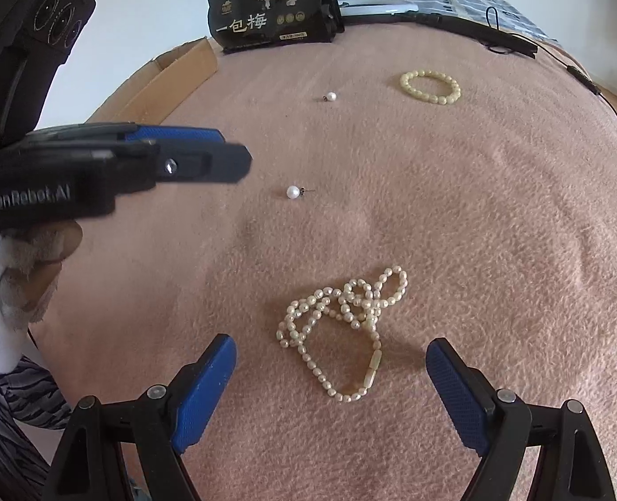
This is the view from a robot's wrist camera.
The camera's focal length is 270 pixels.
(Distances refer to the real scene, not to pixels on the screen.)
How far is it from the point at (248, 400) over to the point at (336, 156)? Best guess: 6.4 inches.
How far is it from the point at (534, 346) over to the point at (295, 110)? Best guess: 10.0 inches.
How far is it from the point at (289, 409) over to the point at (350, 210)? Best guess: 4.5 inches.
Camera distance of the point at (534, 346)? Depth: 3.8 inches.
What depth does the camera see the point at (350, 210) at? I'd estimate 6.3 inches.
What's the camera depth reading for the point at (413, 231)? Roughly 5.7 inches from the viewpoint.
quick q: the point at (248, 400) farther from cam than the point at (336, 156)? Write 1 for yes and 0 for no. 0
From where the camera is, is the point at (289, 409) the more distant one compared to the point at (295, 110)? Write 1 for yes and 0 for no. 0
